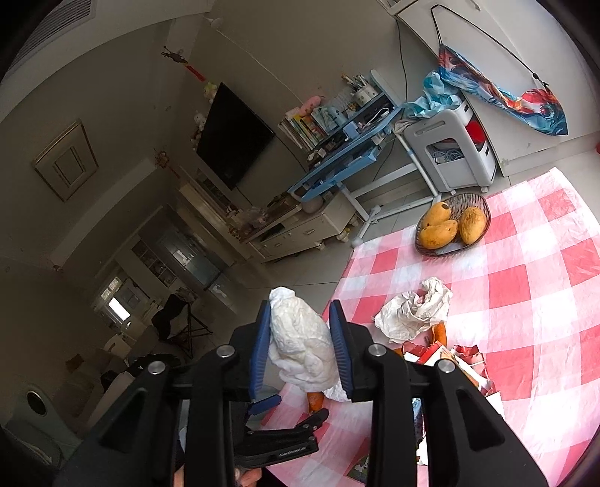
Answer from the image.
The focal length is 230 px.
point column 128, row 174 minus point column 380, row 354 depth (millimetres)	2753
sensor-to-point column 331, row 105 distance (millimetres)	1288
spatial distance point column 128, row 174 to point column 331, row 105 (millimetres)	3363
